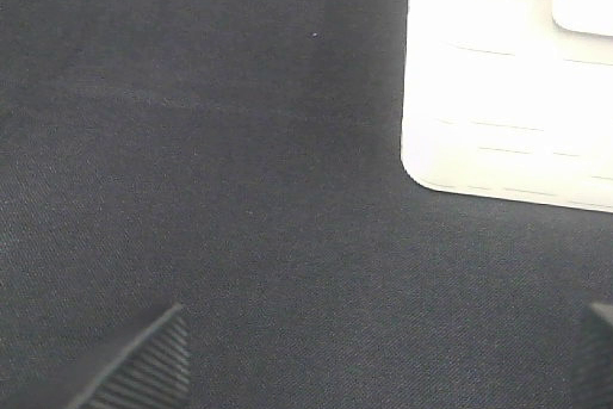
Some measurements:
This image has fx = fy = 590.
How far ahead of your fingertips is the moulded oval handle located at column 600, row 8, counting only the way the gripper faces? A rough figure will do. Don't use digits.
Twenty centimetres
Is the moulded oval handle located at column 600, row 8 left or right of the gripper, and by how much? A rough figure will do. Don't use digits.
Right eleven centimetres
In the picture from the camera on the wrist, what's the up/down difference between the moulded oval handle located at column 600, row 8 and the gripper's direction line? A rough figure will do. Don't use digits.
Up five centimetres
